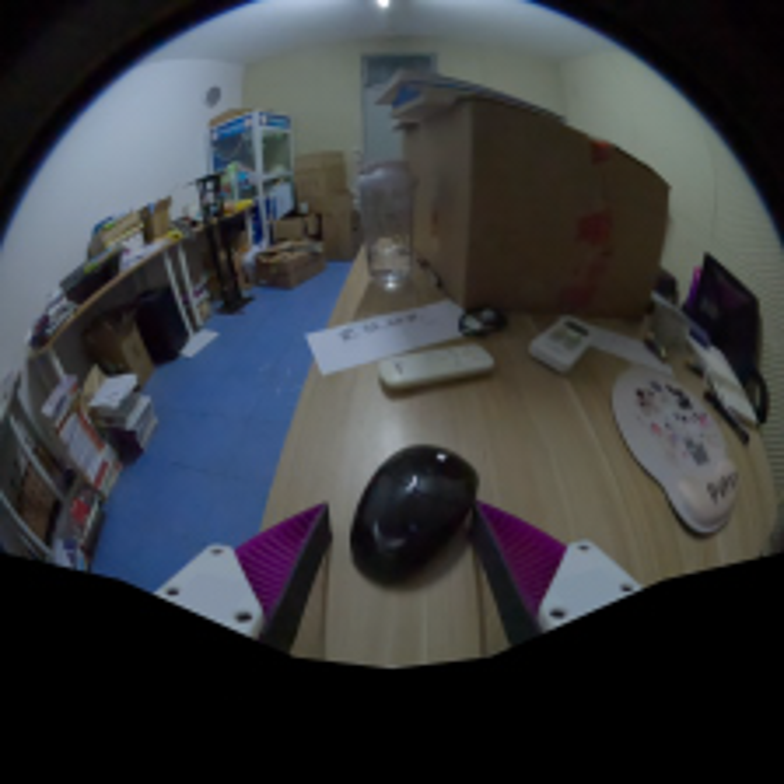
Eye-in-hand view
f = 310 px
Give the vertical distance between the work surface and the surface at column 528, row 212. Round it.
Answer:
16 cm.
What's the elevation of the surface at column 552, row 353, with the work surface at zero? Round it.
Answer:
2 cm.
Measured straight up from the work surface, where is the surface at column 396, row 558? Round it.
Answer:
3 cm.
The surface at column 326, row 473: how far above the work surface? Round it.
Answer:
0 cm.
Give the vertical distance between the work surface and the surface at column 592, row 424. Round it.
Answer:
0 cm.
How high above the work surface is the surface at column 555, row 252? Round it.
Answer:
11 cm.
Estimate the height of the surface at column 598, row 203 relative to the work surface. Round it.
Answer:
20 cm.
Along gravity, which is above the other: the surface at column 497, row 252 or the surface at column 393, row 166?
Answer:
The surface at column 393, row 166.
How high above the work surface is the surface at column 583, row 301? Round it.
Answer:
3 cm.
